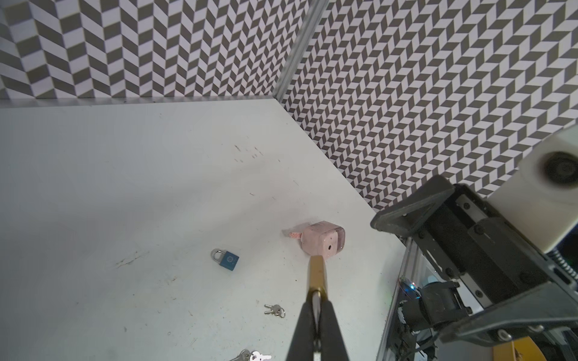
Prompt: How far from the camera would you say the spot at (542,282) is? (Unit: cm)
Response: 13.6 cm

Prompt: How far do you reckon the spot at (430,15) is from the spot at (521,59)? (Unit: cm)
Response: 23.1 cm

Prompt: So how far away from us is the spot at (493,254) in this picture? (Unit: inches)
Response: 6.1 in

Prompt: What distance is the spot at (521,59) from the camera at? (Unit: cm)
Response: 46.8 cm

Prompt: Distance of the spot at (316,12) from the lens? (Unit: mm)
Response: 620 mm

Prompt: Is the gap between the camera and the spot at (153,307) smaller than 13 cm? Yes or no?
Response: no

